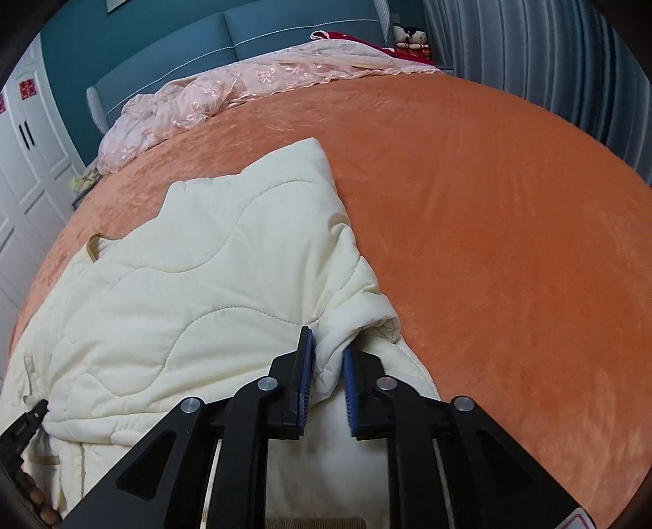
- Compare the depth of pixel (143, 314) and pixel (236, 398); which is closer to the camera?
- pixel (236, 398)
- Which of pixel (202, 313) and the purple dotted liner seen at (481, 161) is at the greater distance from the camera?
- not found
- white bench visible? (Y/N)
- N
- What's the camera's distance to pixel (294, 295)? Roughly is fine. Don't use digits.
- five inches
